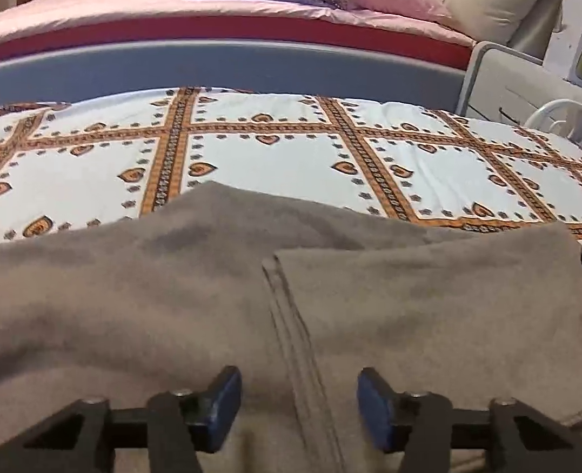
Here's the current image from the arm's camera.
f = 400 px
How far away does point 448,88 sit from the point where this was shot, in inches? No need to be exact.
46in
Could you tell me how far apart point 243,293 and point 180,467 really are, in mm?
160mm
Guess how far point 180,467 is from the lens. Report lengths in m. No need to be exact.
0.06m
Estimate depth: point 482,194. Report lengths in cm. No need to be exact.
40cm
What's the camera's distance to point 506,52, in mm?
1075mm
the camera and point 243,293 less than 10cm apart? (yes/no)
No
